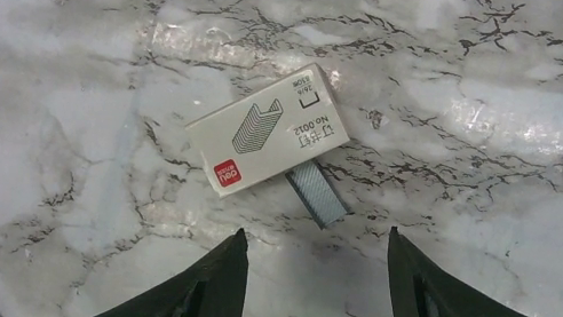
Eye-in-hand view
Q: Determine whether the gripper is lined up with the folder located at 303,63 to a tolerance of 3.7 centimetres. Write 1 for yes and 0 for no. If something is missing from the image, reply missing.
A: missing
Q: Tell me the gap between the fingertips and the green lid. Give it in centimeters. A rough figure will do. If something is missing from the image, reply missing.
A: missing
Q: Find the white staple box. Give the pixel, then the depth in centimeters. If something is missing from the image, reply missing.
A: 268,128, 16 centimetres
